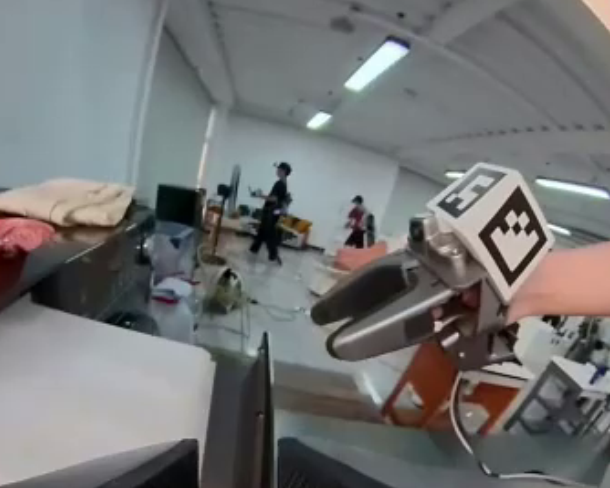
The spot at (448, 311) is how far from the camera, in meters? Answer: I'd say 0.226 meters.
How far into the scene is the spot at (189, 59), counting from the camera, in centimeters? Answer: Roughly 302.8 centimeters from the viewpoint.
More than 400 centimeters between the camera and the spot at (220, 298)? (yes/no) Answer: no
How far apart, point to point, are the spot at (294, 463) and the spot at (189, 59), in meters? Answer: Approximately 4.020 meters.
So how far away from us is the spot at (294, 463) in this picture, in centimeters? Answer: I'd say 7.4 centimeters.
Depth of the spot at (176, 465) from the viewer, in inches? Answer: Somewhere near 2.4 inches.
